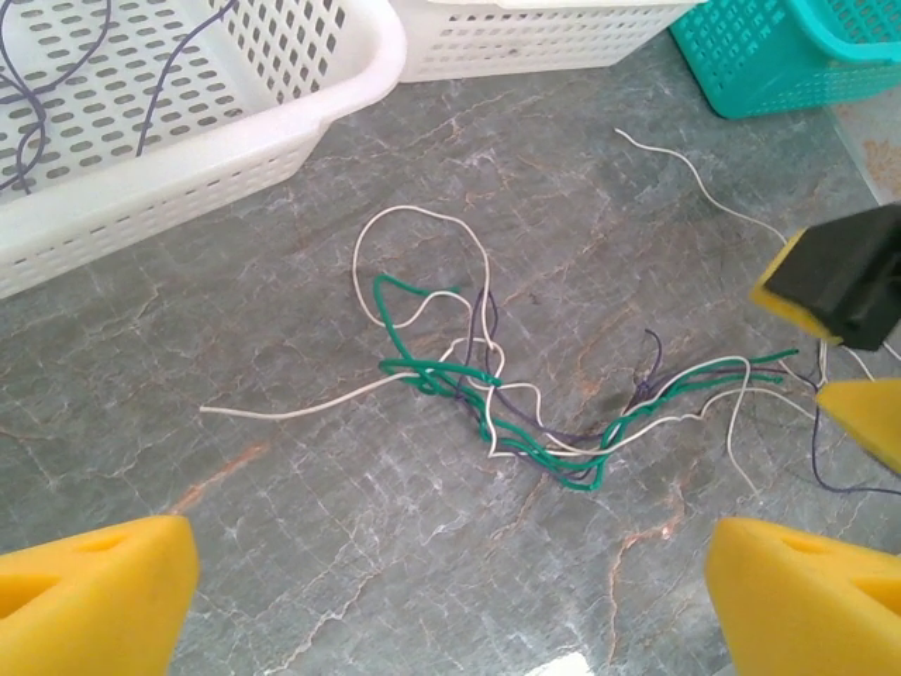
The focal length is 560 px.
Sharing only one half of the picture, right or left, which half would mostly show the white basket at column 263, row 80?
Left
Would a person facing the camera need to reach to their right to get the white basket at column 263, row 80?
Yes
